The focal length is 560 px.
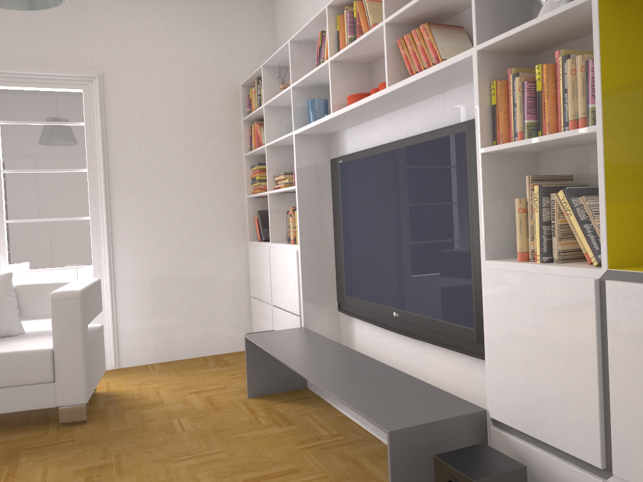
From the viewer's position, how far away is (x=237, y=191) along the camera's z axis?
517 centimetres

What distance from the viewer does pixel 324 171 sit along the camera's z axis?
4037 mm

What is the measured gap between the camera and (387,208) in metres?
3.20

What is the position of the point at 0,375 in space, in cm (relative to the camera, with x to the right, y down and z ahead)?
(-191, 87, 331)

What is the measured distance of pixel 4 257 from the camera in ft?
14.6

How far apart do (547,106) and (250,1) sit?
4022 mm

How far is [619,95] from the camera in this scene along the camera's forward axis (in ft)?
5.39

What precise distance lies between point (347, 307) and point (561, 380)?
209cm

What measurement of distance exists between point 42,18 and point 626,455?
4914 millimetres

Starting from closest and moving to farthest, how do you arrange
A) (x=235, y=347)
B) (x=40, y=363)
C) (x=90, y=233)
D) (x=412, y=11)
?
(x=412, y=11) → (x=40, y=363) → (x=90, y=233) → (x=235, y=347)

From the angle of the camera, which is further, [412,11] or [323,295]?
[323,295]

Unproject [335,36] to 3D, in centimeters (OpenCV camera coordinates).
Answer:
(8, -116, 335)

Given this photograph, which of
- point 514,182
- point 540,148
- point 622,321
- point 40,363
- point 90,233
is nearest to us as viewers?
point 622,321

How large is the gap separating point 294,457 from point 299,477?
0.76ft

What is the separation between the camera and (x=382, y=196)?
324 cm

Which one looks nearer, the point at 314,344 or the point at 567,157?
the point at 567,157

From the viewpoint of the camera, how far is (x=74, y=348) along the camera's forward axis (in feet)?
11.2

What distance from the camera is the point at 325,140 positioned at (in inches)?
159

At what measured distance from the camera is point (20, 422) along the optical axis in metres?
3.54

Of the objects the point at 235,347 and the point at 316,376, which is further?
the point at 235,347

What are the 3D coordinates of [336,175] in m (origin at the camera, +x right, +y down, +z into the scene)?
(0.10, -0.37, 3.80)

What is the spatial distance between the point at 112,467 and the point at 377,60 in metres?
2.68

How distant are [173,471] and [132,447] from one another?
44cm
